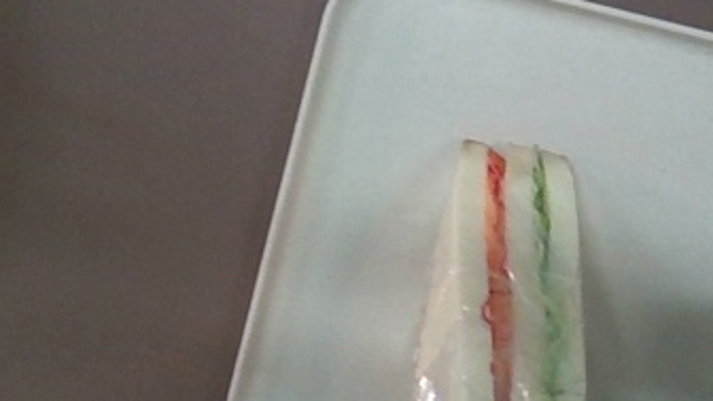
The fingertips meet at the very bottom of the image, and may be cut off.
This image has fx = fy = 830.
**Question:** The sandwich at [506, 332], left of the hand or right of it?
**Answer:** Right for the sandwich at [506, 332].

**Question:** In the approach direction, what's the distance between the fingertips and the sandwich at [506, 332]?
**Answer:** 12.1 cm in the pointing direction.

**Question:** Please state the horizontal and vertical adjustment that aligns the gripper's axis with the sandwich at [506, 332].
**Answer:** Move the gripper 6.2 cm right and 4.3 cm down.

